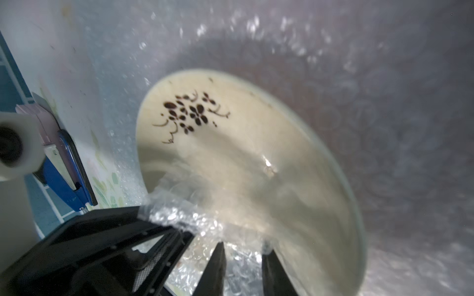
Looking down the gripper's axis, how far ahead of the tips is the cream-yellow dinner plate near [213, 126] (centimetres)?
About 2.7 cm
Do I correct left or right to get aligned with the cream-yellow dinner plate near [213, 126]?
Left
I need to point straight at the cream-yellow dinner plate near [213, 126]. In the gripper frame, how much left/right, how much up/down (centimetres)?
Left: 1.4 cm / up: 5.7 cm
